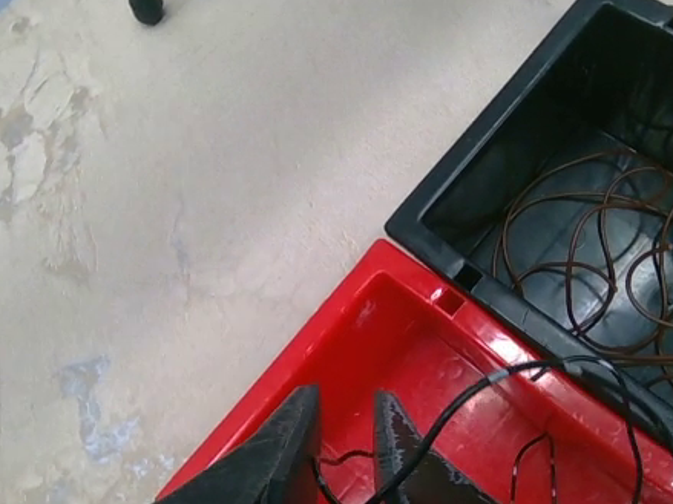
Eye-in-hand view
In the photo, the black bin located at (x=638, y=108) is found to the right of the gripper.
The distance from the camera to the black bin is 24.0 cm.
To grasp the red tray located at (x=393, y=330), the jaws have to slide right.
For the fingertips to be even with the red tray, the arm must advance 6.9 cm.
